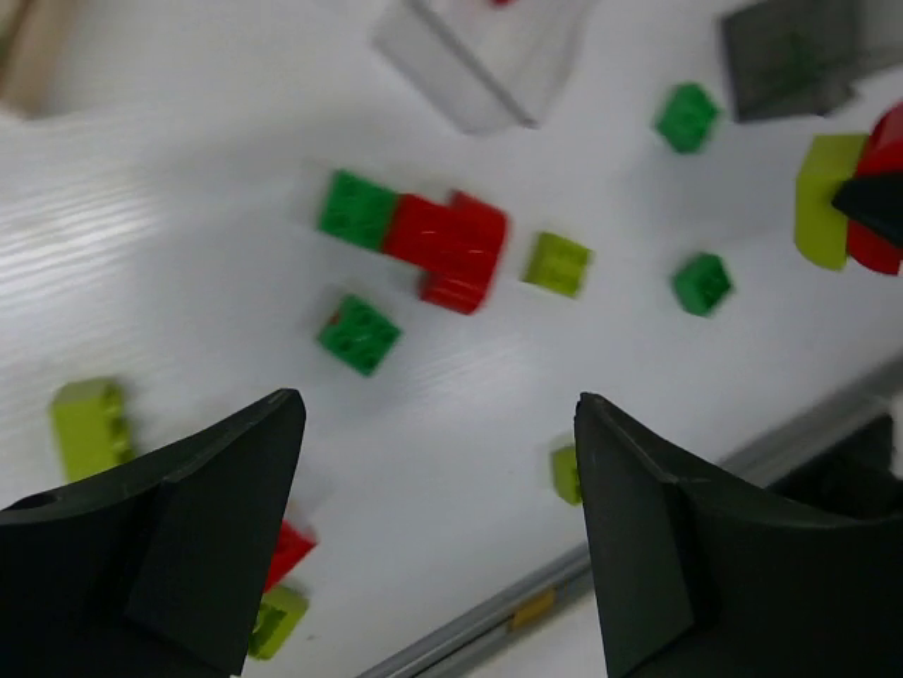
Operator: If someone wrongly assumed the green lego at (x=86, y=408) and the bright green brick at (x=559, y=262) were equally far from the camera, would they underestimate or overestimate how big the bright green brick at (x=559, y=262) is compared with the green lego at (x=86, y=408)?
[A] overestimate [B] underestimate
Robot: B
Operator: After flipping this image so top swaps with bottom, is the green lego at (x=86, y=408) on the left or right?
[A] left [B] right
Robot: A
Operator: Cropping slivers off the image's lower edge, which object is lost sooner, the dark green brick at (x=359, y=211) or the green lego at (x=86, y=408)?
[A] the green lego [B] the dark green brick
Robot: A
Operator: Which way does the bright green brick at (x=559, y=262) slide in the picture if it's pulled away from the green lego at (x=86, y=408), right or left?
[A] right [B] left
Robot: A
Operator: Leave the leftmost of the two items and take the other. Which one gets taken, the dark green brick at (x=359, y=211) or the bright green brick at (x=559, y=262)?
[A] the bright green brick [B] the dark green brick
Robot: A
